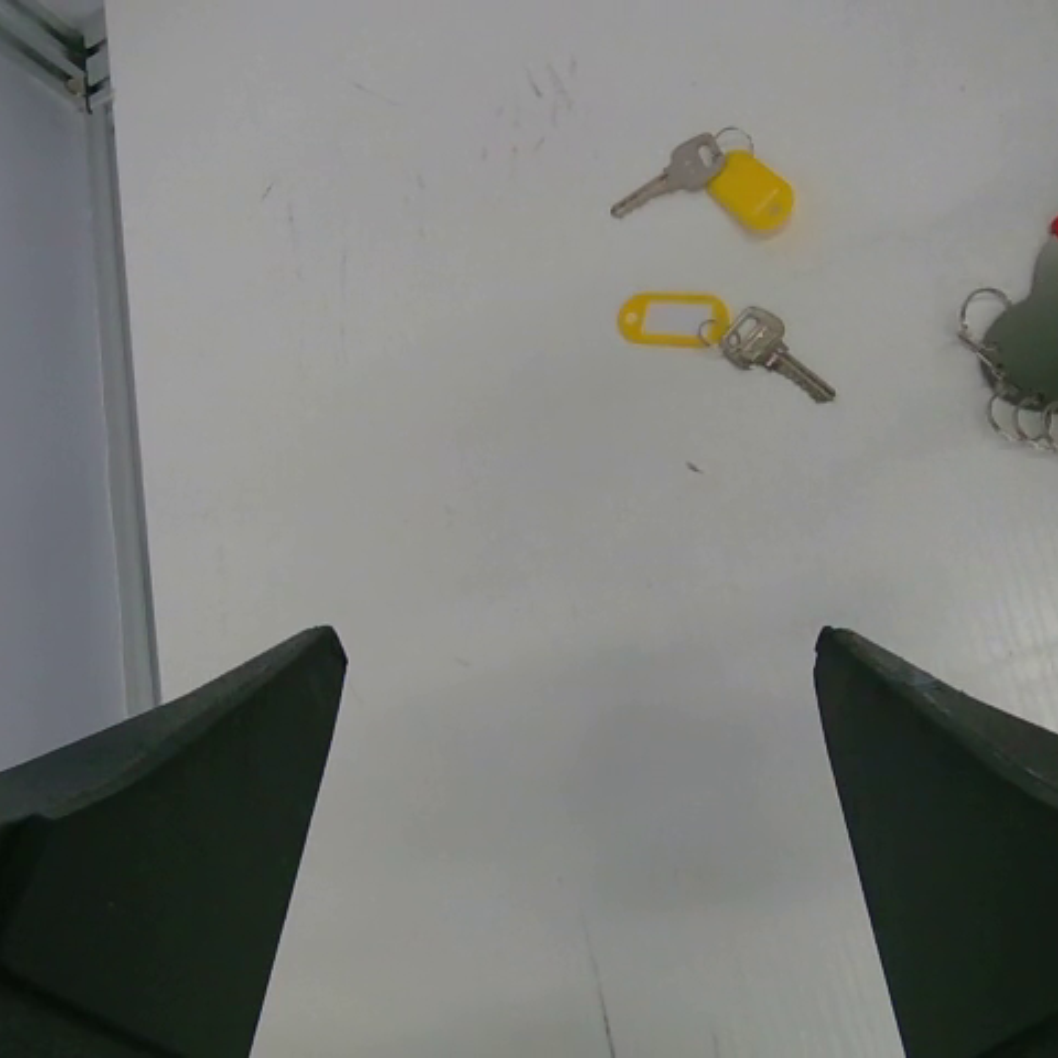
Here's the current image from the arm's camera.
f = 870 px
**Question:** So the gripper opens to 40 mm. Is the yellow tag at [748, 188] too wide for it? (Y/N)
**Answer:** N

**Question:** In which direction, left or right, would the yellow tag need to slide to be horizontally centred in this wrist-camera image?
**Answer:** left

